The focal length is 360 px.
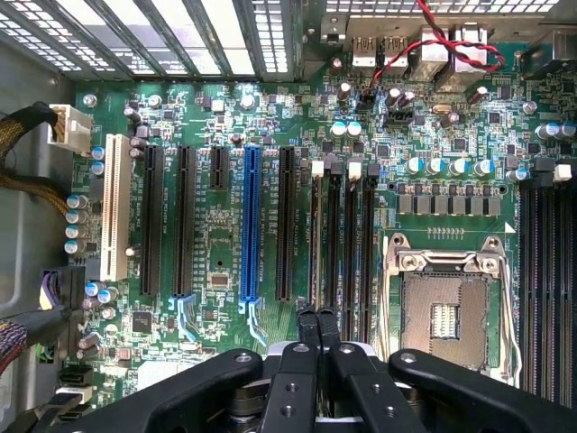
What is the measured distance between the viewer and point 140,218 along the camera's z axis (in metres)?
0.216

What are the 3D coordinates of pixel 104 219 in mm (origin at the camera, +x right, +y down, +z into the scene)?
(-106, -1, 203)

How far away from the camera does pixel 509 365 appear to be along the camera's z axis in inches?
8.04

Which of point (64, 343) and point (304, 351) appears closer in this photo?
point (304, 351)

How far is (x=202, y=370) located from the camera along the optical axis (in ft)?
0.311

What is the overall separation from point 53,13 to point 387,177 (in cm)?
18.4

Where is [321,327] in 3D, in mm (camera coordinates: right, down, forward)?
(13, 42, 139)

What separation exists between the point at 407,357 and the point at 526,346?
0.146 metres

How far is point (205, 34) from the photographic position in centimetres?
16.8

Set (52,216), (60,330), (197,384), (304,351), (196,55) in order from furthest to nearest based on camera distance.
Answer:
1. (52,216)
2. (196,55)
3. (60,330)
4. (304,351)
5. (197,384)

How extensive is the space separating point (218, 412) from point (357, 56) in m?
0.187

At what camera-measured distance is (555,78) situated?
0.211m

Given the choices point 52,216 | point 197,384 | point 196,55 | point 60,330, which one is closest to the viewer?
point 197,384

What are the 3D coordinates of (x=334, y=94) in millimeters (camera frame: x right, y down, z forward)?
(28, -77, 216)

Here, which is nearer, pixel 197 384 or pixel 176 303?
pixel 197 384

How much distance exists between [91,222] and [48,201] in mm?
26

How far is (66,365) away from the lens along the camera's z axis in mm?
216

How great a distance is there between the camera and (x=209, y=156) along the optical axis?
0.713ft

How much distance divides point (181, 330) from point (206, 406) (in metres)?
0.115

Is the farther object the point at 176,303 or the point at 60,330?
the point at 176,303

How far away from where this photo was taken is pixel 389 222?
211 millimetres

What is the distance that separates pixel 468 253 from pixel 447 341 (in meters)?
0.053

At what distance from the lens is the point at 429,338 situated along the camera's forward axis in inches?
8.13
